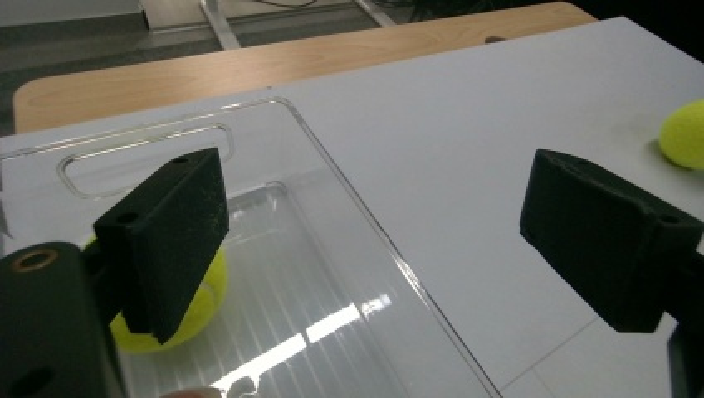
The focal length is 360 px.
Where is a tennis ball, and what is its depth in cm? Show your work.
Pixel: (683, 126)
Endpoints: (681, 108), (681, 165)
Apparent span = 165 − 108 = 57 px
Actual span ≈ 5.3 cm
Distance = focal length × actual span ÷ apparent span = 360 × 5.3 ÷ 57 = 33.5 cm
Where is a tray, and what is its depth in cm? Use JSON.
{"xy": [329, 327], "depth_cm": 20.7}
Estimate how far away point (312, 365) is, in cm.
19.3
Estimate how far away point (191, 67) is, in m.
0.377
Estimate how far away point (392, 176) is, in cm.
28.9
